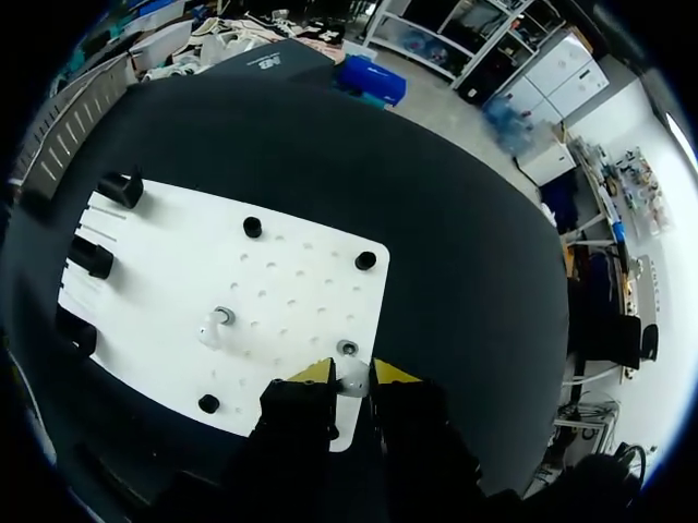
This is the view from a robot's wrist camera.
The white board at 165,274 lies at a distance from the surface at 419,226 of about 20.9 centimetres.
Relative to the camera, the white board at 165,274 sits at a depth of 12.0 centimetres.
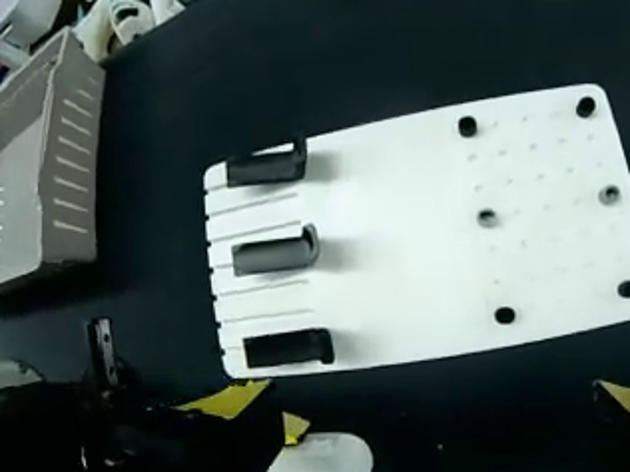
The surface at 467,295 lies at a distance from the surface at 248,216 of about 16.3 centimetres.
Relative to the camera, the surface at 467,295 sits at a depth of 24.0 centimetres.
